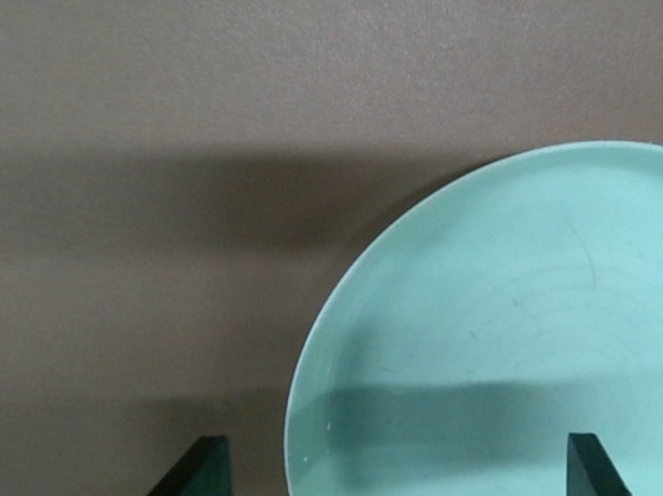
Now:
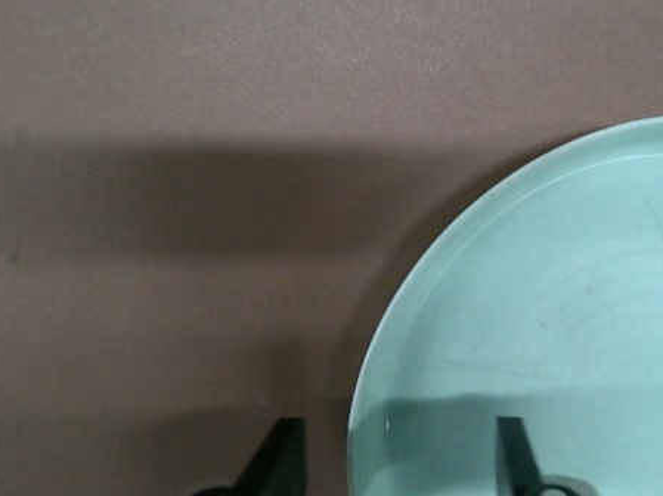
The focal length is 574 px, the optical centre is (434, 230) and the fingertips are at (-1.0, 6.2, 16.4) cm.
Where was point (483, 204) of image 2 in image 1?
[406, 225]
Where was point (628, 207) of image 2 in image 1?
[549, 225]
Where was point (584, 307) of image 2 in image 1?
[511, 319]
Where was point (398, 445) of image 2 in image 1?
[337, 441]
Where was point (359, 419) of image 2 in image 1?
[294, 421]
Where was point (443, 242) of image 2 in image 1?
[369, 260]
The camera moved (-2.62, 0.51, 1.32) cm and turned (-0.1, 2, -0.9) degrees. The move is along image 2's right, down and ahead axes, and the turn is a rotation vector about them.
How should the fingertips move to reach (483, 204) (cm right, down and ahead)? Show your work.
Match in image 1: (406, 225)
Lens distortion: small
Corrected for the turn = (406, 225) rotated by (0.1, -2, 0.9) degrees = (386, 223)
Disparity in x = 386 - 483 = -97 px
Pixels from centre = 386 - 434 = -48 px
Depth = (focal length * move right - pixels from centre * move ahead) / disparity = (574 * (-2.62) - (-48) * 1.32) / (-97) = (-1503.88 - (-63.36)) / (-97) = -1440.52 / (-97) = 14.9 cm
Right of the camera = (x - centre x) * depth / focal length = (483 - 434) * 14.9 / 574 = 1.3 cm
Down from the camera = (y - centre y) * depth / focal length = (204 - 230) * 14.9 / 574 = -0.7 cm
Offset = (right, down, depth) - fingertips = (1.3, -0.7, 14.9) - (-1.0, 6.2, 16.4) = (2.3, -6.9, -1.5) cm
Would closing now pinch that exact spot? no
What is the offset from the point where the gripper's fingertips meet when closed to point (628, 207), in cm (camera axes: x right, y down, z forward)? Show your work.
Match in image 1: (549, 225)
Lens distortion: small
Corrected for the turn = (549, 225) rotated by (0.1, -2, 0.9) degrees = (528, 226)
Disparity in x = 528 - 628 = -100 px
Pixels from centre = 528 - 434 = 94 px
Depth = (focal length * move right - pixels from centre * move ahead) / disparity = (574 * (-2.62) - 94 * 1.32) / (-100) = (-1503.88 - 124.08) / (-100) = -1627.96 / (-100) = 16.3 cm
Right of the camera = (x - centre x) * depth / focal length = (628 - 434) * 16.3 / 574 = 5.5 cm
Down from the camera = (y - centre y) * depth / focal length = (207 - 230) * 16.3 / 574 = -0.7 cm
Offset = (right, down, depth) - fingertips = (5.5, -0.7, 16.3) - (-1.0, 6.2, 16.4) = (6.5, -6.9, -0.1) cm
Would closing now pinch that exact spot? no
